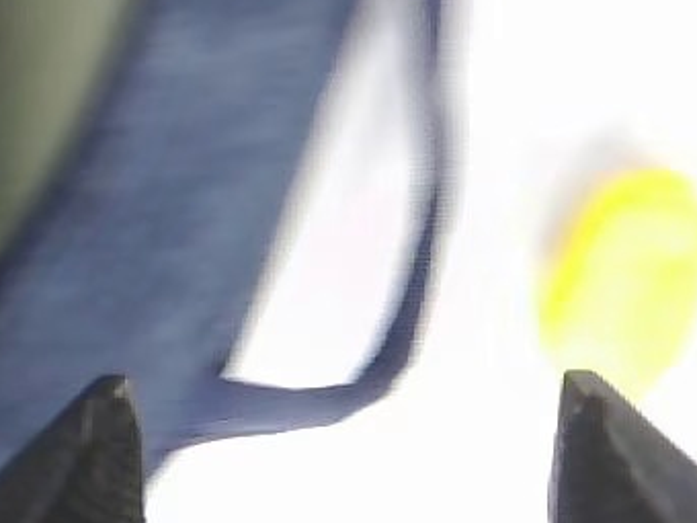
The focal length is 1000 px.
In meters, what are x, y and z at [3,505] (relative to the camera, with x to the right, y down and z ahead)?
(-0.030, 0.021, 0.088)

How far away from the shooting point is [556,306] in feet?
1.064

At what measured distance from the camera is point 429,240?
1.160 ft

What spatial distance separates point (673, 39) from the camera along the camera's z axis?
0.300m

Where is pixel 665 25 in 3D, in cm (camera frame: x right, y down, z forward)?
(9.5, -7.1, 30.1)

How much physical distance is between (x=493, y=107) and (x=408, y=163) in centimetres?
3.8

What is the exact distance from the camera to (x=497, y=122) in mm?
335

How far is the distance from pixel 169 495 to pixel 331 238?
0.489ft

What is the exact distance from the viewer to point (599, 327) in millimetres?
316

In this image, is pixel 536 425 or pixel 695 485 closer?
pixel 695 485

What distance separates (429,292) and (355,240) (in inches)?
1.43

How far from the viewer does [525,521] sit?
0.336 metres

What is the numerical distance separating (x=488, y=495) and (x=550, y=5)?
0.164 meters

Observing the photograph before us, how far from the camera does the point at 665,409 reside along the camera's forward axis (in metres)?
0.305

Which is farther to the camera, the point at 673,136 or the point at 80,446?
the point at 673,136

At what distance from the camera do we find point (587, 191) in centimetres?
31.7

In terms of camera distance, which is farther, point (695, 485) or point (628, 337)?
point (628, 337)

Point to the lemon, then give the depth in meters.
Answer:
(626,282), 0.310 meters
